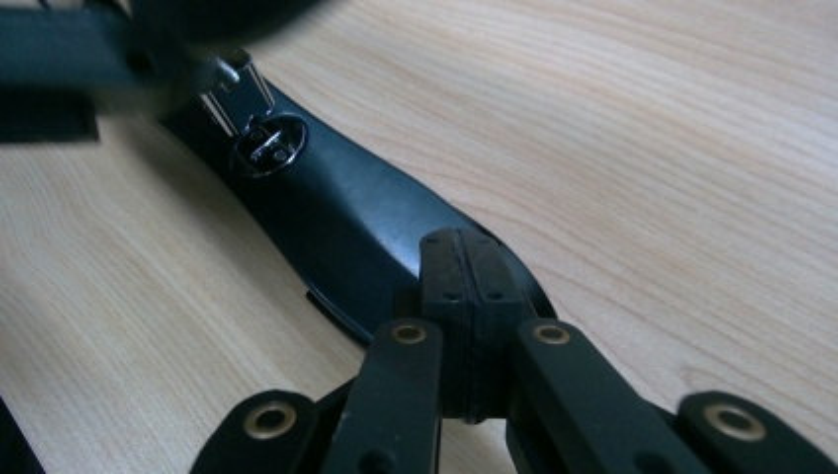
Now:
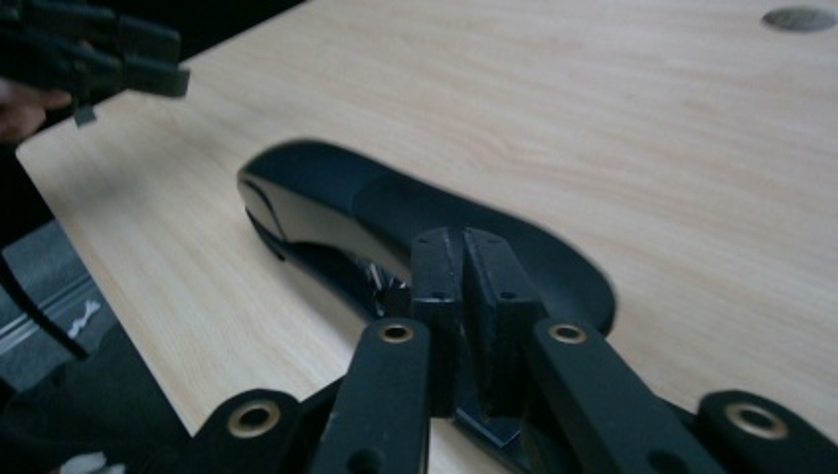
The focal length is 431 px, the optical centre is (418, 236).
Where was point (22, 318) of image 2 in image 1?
out of view
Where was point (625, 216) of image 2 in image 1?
[596, 47]
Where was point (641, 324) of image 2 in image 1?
[601, 192]
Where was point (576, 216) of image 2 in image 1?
[529, 47]
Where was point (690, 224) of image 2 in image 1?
[681, 58]
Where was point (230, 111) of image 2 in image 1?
out of view
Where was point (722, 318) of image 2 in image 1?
[709, 183]
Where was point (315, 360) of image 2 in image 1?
[156, 243]
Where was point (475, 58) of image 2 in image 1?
out of view
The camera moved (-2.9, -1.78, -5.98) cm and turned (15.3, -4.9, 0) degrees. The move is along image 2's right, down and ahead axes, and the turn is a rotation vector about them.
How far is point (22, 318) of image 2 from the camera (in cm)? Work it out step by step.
Match in image 1: out of view, so can't triangulate
Estimated depth ≈ 121.0 cm
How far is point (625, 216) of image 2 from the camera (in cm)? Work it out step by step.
Match in image 1: (596, 47)
Lens distortion: small
With the camera's turn undone = (596, 47) rotated by (-15.3, 4.9, 0) degrees = (625, 168)
Shift in y = 168 − 216 = -48 px
Pixels from centre = 168 − 236 = -68 px
Depth = (focal length × move down − pixels from centre × move ahead) ÷ shift = (431 × (-1.78) − (-68) × (-5.98)) ÷ (-48) = (-767.18 − 406.64) ÷ (-48) = -1173.82 ÷ (-48) = 24.5 cm
